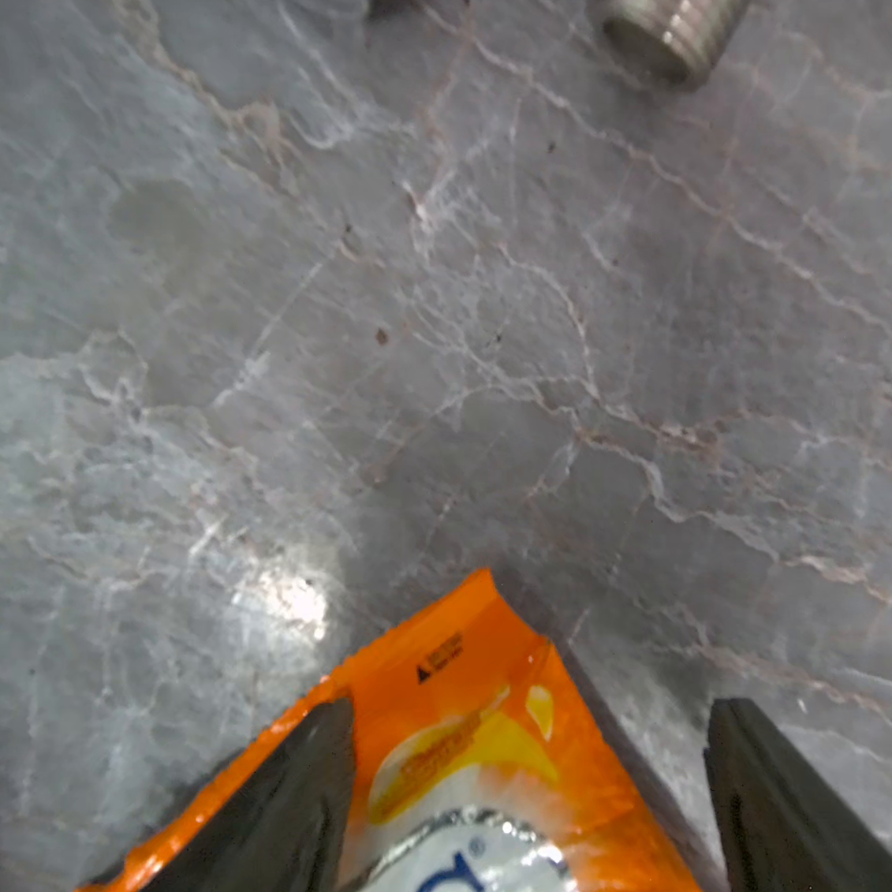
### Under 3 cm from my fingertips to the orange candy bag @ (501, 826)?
Yes

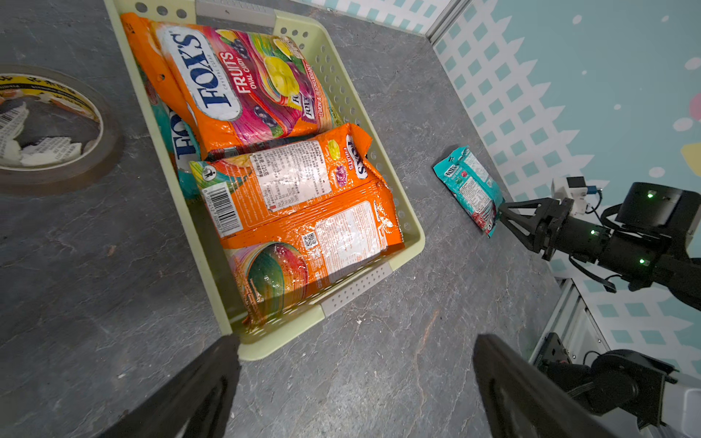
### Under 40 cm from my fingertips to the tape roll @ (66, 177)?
Yes

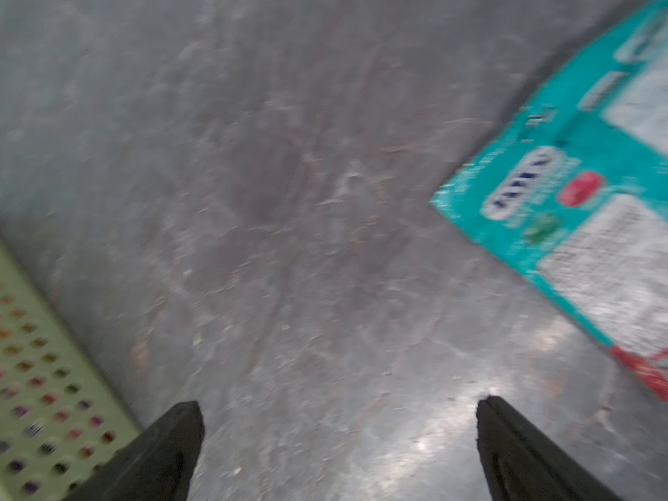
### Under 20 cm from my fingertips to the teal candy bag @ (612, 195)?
Yes

